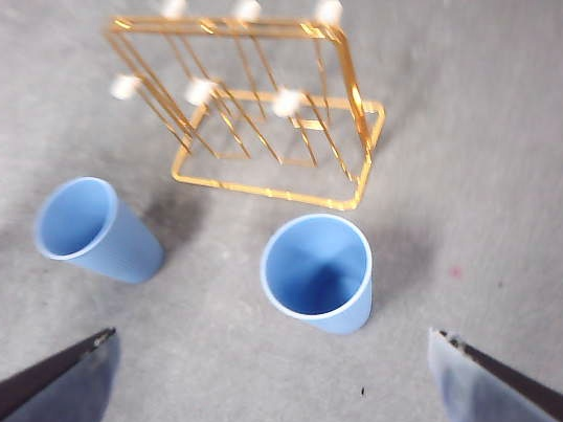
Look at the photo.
What's the fingertip-to-target distance if the target is the blue cup at x=86, y=227? Answer: About 0.415m
